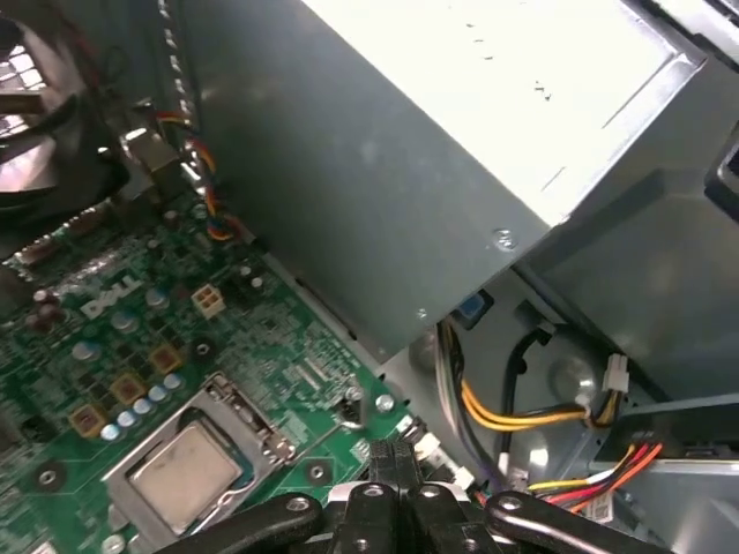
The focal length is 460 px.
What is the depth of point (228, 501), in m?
0.184
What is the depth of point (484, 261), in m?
0.118
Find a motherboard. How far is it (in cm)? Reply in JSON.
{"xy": [178, 392], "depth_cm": 19.7}
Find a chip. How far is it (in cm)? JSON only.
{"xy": [88, 420], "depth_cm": 18.0}
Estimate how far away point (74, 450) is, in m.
0.182
